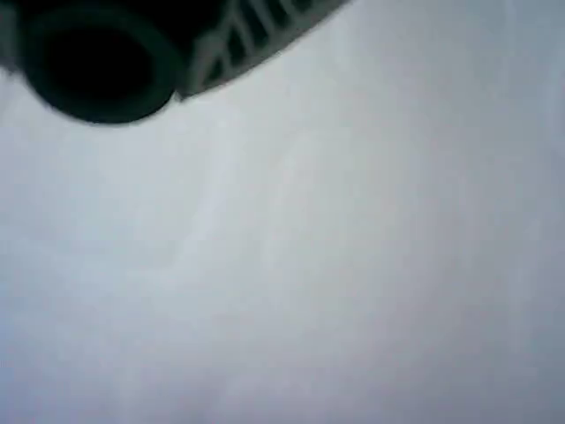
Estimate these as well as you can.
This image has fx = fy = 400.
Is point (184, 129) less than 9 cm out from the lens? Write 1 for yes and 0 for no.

0

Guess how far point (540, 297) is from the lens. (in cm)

25 cm

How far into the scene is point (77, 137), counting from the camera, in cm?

22 cm

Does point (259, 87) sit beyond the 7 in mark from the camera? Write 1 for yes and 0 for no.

1

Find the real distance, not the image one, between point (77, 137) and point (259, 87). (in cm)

10 cm

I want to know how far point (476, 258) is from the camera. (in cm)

24 cm

